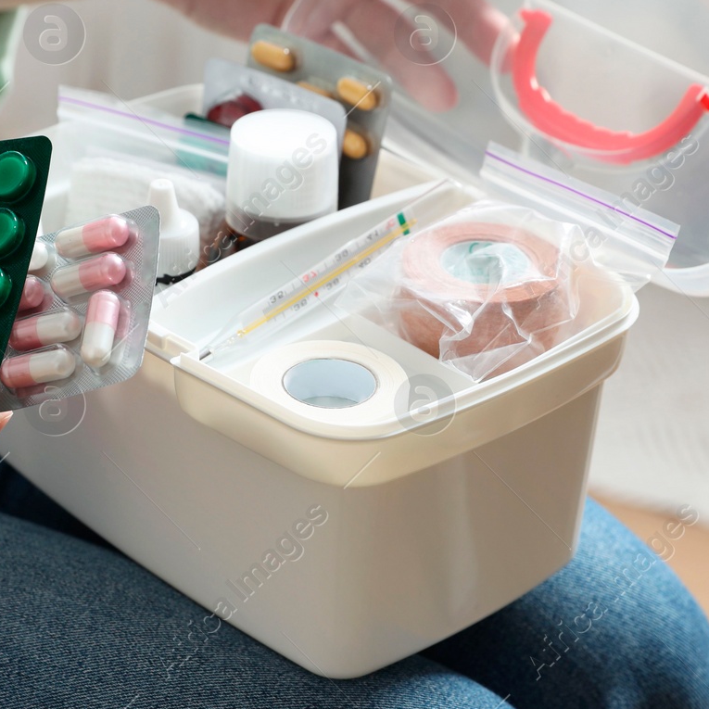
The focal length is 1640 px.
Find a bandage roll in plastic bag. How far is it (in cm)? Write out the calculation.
Location: (479, 286)
Edges: (340, 304), (598, 272)
Span in pixels = sqrt((598 - 340)^2 + (304 - 272)^2) = 260 px
Actual span: about 8.8 cm
Depth = focal length * actual span / span in pixels = 1640 * 8.8 / 260 = 55.5 cm
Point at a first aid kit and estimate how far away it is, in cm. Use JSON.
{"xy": [491, 234], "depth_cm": 58.4}
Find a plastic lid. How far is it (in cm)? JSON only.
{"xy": [647, 24], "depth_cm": 66.4}
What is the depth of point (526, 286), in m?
0.549
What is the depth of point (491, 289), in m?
0.551
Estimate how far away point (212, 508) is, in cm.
54.2
